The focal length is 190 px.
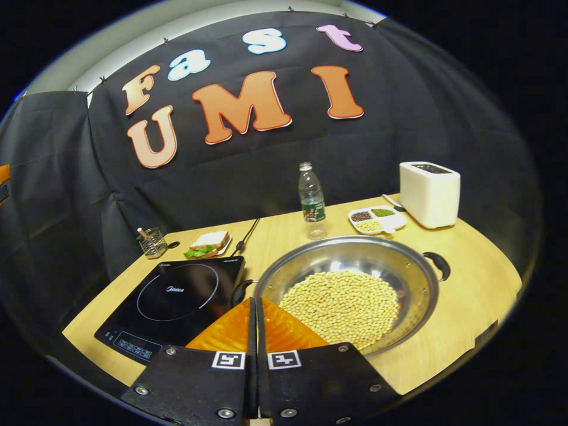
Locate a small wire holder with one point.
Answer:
(152,242)

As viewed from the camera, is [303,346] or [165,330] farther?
[165,330]

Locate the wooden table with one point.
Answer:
[471, 293]

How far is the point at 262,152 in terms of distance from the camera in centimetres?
71.8

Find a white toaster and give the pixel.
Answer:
(429, 186)

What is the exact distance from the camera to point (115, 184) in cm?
74.4

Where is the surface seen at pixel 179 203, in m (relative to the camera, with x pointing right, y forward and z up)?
(-0.490, 0.802, 0.052)

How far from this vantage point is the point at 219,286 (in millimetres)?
312

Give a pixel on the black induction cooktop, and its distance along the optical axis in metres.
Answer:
[176,296], 0.287 metres

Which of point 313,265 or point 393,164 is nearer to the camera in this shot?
point 313,265

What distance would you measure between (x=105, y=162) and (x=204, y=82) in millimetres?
763

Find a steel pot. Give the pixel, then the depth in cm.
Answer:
(347, 255), 28.6 cm

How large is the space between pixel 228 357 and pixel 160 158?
3.045 ft

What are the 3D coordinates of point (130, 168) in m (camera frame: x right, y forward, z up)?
(-0.780, 0.720, 0.276)

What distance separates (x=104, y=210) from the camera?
2.194 feet

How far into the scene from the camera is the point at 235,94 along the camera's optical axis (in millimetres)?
618

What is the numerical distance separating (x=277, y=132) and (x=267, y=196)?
0.301 m

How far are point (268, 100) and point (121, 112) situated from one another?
80.7 centimetres

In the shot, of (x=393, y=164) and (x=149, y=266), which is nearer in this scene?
(x=149, y=266)

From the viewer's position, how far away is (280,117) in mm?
661

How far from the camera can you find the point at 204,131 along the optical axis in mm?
677

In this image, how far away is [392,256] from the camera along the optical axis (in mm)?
246

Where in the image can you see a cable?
[241, 243]
